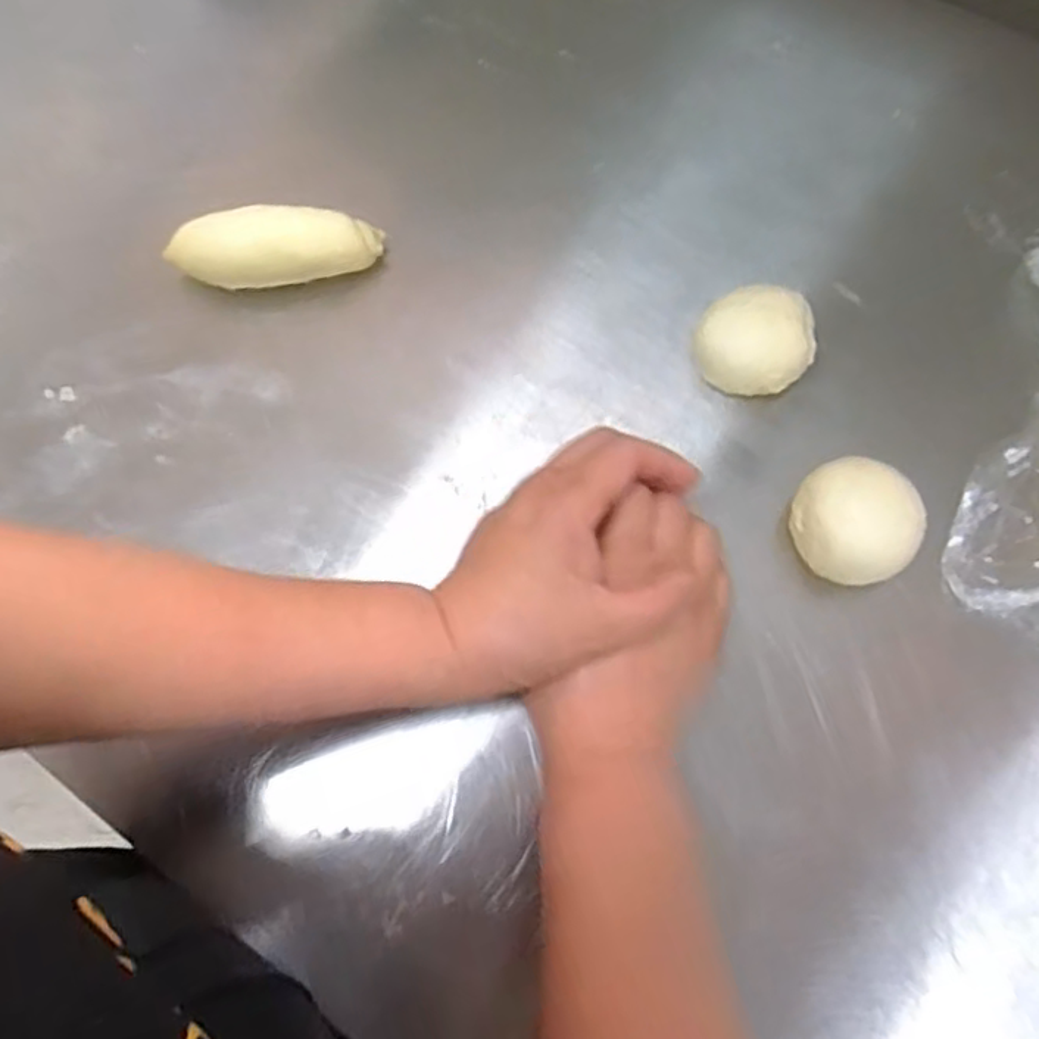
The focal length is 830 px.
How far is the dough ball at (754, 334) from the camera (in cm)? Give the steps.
Opposite edges: (693, 342), (816, 342)
Actual size ≈ 6.3 cm
Size in the image = 816 − 693 = 123 px
Depth = focal length × actual size ÷ size in the image = 830 × 6.3 ÷ 123 = 42.5 cm
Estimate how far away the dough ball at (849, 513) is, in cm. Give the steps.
Opposite edges: (787, 521), (927, 521)
Actual size ≈ 6.6 cm
Size in the image = 927 − 787 = 140 px
Depth = focal length × actual size ÷ size in the image = 830 × 6.6 ÷ 140 = 39.1 cm
